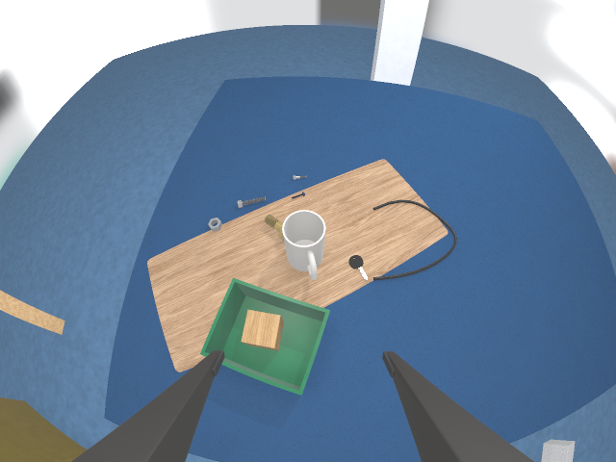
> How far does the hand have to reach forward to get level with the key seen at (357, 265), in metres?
0.373 metres
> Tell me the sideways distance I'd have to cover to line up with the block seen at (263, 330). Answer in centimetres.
6.4 centimetres to the left
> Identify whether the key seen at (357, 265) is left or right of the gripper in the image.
Right
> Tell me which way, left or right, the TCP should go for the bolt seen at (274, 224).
Left
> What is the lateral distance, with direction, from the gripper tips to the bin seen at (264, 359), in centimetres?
6.9 centimetres to the left
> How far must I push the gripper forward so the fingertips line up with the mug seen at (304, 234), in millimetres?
394 millimetres
